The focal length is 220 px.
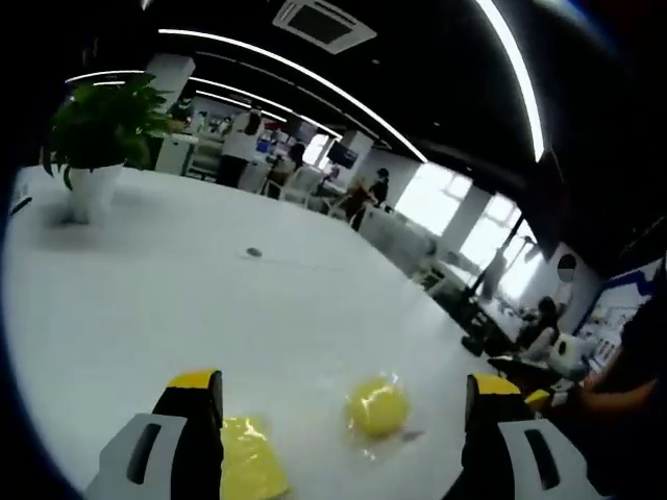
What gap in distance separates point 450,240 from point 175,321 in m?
4.942

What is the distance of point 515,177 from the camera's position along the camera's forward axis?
2763 mm

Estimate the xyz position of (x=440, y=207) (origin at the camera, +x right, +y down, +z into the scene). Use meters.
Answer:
(2.208, -1.461, 4.622)

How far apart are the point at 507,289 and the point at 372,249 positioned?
382.7 cm

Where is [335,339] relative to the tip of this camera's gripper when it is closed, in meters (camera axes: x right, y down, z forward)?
(-0.015, 0.072, 0.259)

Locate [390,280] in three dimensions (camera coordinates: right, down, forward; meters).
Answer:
(0.169, 0.036, 0.810)

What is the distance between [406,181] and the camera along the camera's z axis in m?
5.264

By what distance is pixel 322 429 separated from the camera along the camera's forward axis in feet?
0.708

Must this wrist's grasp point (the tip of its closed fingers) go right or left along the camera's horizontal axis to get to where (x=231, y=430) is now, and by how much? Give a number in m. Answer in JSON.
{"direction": "left", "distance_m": 0.095}

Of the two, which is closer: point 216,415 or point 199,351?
point 216,415

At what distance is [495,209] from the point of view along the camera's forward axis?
12.266 ft

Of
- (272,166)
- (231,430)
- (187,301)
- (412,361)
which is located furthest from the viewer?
(272,166)

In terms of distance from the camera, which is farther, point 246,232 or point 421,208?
point 421,208

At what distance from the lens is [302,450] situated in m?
0.180

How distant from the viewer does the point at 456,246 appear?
4292 mm

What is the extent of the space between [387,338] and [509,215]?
466.8cm

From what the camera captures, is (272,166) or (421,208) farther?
(421,208)

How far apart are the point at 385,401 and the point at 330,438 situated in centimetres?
8.6

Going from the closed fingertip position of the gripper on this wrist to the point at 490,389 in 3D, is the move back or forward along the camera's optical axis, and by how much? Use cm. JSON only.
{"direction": "back", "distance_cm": 5.1}

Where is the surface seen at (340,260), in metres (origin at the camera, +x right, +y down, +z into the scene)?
(-0.015, -0.033, 0.727)

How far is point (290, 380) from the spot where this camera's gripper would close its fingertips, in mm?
180

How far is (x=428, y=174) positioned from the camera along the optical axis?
15.969 feet

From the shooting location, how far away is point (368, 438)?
0.749 ft

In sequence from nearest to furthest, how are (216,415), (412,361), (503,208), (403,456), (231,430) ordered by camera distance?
1. (216,415)
2. (231,430)
3. (403,456)
4. (412,361)
5. (503,208)

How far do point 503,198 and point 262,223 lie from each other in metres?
4.878

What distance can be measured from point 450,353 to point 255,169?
2.901 meters

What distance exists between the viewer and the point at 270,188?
2.559m
